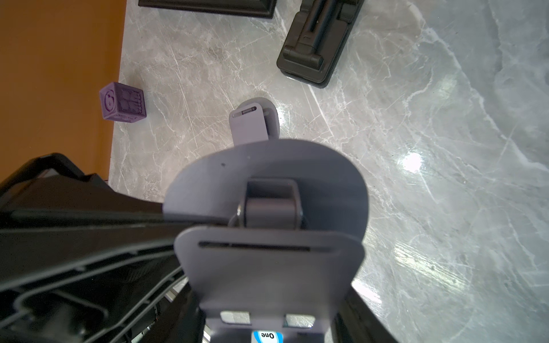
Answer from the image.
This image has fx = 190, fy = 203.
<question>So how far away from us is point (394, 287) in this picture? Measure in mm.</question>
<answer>around 236 mm</answer>
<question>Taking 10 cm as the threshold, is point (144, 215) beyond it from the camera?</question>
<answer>no</answer>
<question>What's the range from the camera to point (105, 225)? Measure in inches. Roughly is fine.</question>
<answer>around 3 in</answer>
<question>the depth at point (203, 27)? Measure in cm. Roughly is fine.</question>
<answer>around 33 cm</answer>
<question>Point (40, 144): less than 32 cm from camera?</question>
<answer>no</answer>
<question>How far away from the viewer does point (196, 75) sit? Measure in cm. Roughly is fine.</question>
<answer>around 34 cm</answer>
